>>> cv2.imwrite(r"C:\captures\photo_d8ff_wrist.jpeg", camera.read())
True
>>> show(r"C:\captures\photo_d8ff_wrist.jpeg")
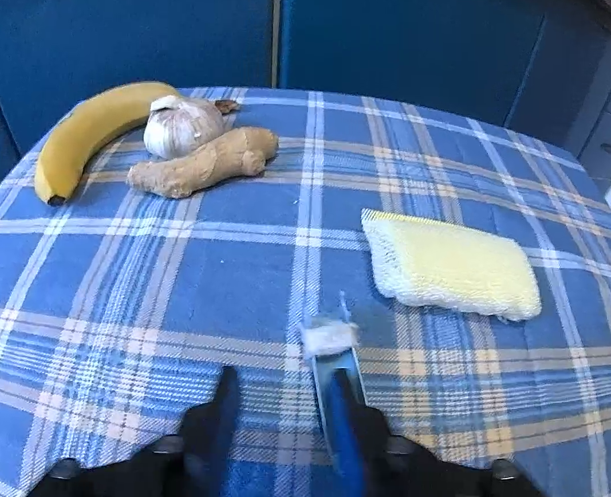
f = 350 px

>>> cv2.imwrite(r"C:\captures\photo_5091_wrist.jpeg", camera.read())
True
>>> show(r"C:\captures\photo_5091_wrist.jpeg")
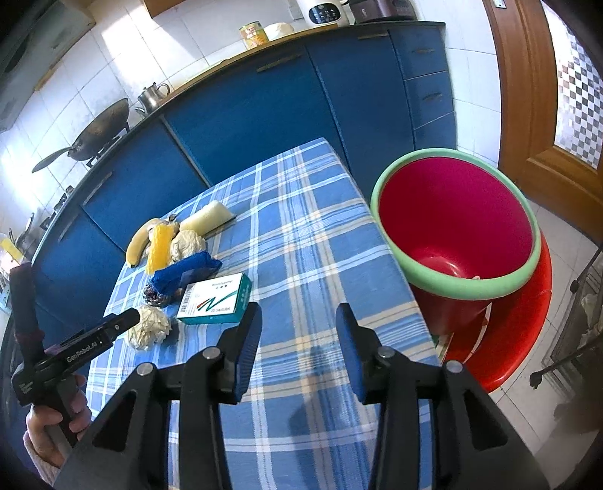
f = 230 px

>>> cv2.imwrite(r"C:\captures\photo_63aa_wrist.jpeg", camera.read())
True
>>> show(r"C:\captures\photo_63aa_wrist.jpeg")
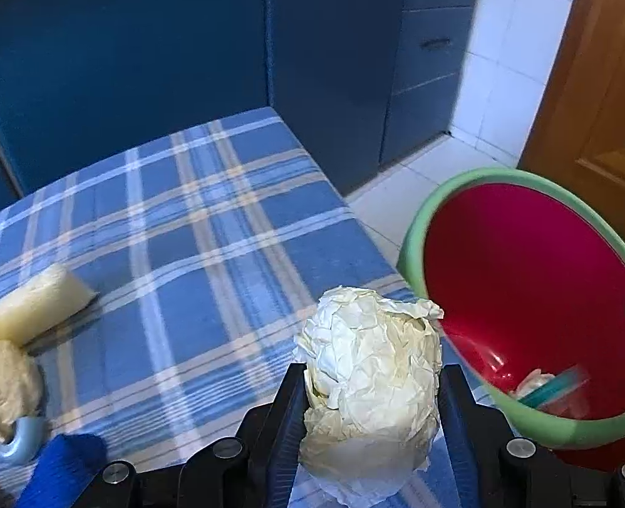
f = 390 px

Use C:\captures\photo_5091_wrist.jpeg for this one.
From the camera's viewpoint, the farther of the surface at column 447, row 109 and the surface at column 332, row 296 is the surface at column 447, row 109.
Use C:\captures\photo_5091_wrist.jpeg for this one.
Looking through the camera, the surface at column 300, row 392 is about 159 millimeters away.
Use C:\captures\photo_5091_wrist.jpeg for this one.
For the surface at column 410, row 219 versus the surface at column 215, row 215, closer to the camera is the surface at column 215, row 215.
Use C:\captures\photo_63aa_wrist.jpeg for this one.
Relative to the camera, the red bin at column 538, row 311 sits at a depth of 394 millimeters.
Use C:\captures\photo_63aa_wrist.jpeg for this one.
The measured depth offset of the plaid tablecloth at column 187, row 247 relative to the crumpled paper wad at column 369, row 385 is 160 millimeters.
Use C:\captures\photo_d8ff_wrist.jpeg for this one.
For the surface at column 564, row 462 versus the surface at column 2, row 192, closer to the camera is the surface at column 564, row 462.
